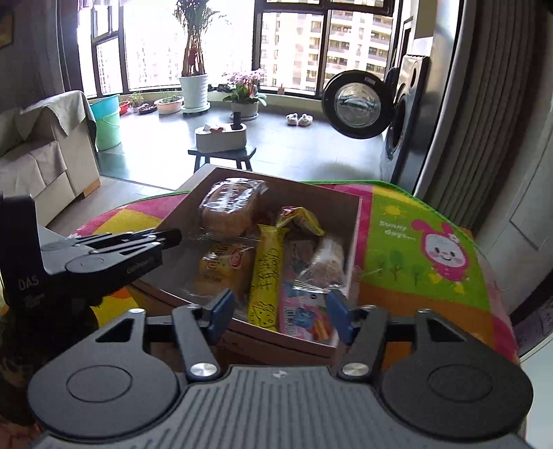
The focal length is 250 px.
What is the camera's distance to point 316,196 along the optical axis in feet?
1.028

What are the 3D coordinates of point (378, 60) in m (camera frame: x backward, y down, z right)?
(-1.938, -1.647, 0.964)

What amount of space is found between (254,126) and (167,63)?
1681 millimetres

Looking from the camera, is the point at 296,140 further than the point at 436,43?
Yes

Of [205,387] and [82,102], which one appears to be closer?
[205,387]

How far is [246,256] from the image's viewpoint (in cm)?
25.8

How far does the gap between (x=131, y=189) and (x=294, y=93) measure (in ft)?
6.341

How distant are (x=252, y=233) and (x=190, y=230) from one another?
7.9 centimetres

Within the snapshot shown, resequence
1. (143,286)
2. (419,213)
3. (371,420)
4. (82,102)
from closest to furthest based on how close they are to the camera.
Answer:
1. (371,420)
2. (143,286)
3. (419,213)
4. (82,102)

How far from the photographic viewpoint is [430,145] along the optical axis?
0.780 m

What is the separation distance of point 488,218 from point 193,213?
36.99 inches

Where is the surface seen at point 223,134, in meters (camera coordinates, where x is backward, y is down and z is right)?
(-1.107, -0.452, -0.250)

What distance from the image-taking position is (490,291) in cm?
27.0

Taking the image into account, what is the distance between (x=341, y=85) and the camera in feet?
4.960

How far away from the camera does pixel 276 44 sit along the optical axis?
211.8 centimetres

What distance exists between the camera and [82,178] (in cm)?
118.2

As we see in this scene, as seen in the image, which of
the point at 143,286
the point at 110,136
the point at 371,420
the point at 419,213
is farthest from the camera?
the point at 110,136

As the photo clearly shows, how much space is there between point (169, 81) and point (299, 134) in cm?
200.1

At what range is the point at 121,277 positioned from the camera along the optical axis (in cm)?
15.1

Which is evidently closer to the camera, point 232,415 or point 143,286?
point 232,415

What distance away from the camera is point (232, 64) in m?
2.340

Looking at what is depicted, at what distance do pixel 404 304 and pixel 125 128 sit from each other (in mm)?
2839

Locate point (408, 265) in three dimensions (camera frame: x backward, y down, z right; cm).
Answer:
(-30.2, 4.3, 16.8)
